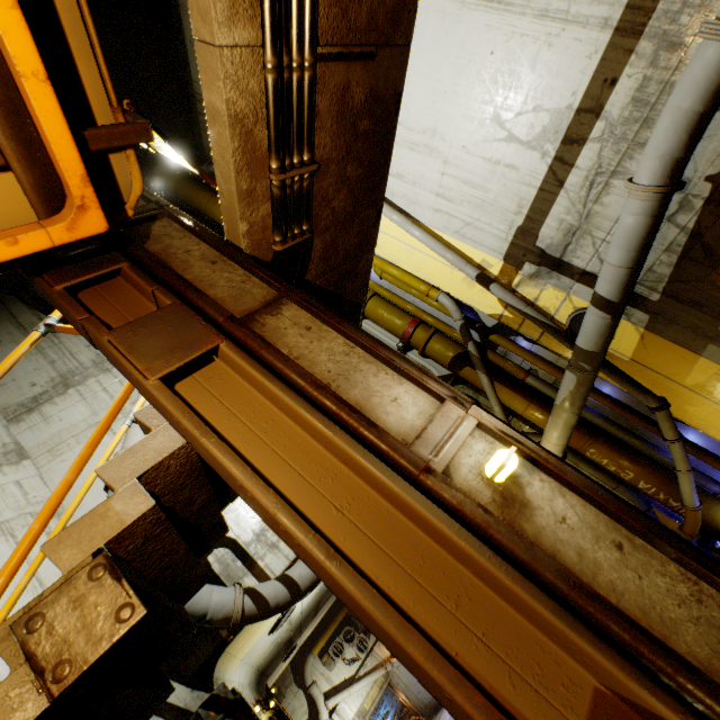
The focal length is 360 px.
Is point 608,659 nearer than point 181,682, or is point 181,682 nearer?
point 608,659

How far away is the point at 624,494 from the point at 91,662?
32.8ft

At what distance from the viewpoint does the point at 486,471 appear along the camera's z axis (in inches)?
71.0

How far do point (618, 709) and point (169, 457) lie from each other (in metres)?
2.63

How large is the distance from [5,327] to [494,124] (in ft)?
40.7

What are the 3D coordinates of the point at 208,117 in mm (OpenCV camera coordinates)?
(-999, -1601, 2377)

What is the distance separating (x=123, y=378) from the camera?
8.74m

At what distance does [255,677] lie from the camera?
10680 millimetres

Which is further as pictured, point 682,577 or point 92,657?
point 92,657

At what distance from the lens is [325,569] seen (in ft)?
4.59

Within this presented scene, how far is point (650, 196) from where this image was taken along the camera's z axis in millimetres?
4629

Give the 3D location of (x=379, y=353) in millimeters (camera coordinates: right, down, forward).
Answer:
(122, -38, 2223)

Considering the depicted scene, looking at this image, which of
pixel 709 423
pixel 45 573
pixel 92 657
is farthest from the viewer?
pixel 709 423

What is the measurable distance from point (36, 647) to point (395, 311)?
9.43 m

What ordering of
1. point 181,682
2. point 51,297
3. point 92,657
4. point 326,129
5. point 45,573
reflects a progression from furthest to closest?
point 45,573 → point 181,682 → point 326,129 → point 51,297 → point 92,657

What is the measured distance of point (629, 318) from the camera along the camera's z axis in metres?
6.61

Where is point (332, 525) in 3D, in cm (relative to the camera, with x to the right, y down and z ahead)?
(-13, 76, 165)

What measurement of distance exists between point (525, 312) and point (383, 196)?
179 inches

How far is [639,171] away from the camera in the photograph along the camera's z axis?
15.2 ft

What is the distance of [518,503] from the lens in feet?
5.70

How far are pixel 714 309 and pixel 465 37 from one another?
6037mm

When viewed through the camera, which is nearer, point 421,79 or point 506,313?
point 421,79

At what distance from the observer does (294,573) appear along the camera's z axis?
5.91 m
